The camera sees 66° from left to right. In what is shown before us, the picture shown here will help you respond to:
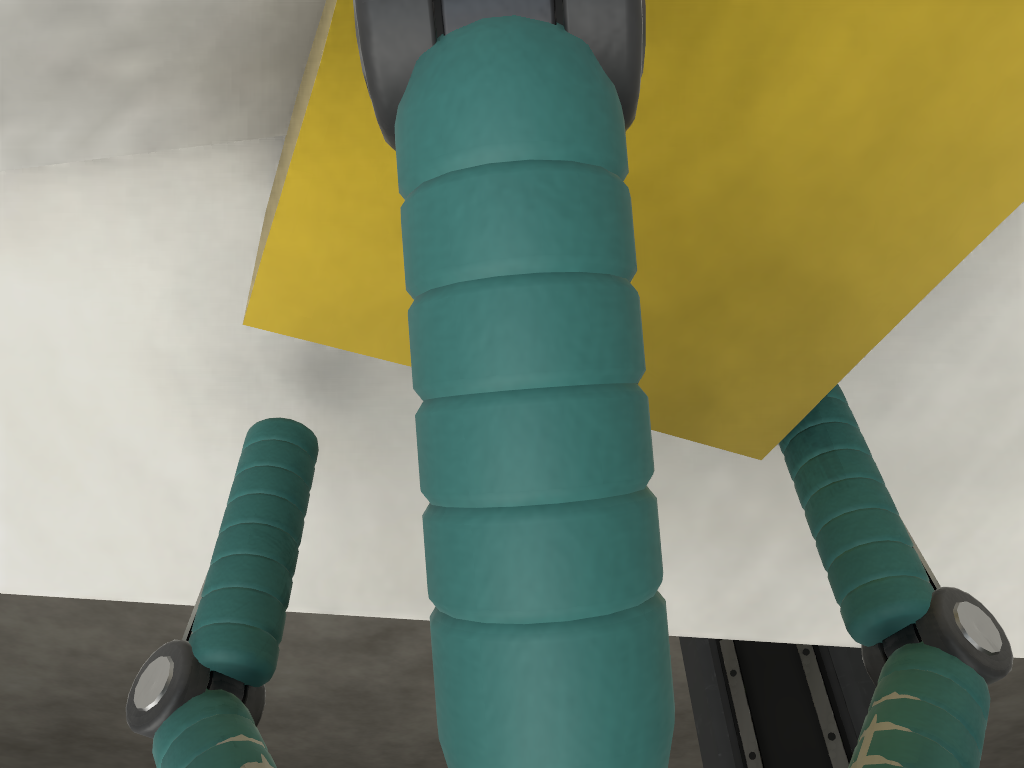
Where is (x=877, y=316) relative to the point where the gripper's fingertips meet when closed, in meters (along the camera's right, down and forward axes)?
(0.051, 0.004, -0.016)

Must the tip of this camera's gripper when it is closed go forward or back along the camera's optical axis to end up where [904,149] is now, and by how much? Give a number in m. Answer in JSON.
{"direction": "back", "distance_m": 0.035}

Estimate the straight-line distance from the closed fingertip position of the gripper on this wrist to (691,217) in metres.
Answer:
0.036

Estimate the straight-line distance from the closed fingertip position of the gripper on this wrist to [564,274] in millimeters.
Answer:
91

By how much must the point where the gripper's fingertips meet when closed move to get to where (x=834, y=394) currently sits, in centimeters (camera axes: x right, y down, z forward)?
(5.5, 1.6, 1.0)

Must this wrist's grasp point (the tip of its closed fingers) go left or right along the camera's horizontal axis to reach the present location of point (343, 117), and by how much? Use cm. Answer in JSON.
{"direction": "left", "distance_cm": 2.3}

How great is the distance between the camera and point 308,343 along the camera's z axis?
158 millimetres

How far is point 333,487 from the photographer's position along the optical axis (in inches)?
7.53

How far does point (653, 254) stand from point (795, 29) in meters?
0.032

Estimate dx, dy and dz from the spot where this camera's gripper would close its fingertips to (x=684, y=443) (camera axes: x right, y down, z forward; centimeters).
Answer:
(3.7, 2.8, 5.1)

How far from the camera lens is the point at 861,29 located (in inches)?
3.40

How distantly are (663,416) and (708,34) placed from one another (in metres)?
0.061

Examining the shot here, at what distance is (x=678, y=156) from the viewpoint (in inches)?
3.84

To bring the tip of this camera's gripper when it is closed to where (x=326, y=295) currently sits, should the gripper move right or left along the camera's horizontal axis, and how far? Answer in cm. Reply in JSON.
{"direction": "left", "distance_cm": 2.8}

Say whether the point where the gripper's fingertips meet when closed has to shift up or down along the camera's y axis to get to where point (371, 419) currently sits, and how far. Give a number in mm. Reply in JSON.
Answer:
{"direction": "down", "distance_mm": 22}

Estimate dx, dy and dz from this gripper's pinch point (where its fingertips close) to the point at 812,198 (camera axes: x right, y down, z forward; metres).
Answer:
(0.036, -0.010, -0.030)

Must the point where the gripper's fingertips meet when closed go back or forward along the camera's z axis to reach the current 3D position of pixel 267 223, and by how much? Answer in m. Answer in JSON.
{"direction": "back", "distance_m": 0.022}

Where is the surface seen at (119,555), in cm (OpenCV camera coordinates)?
(-10.5, 4.6, 21.0)

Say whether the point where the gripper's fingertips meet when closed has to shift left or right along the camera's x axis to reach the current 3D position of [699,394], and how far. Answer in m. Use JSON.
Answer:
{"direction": "right", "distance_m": 0.027}

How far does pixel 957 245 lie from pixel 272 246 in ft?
0.300
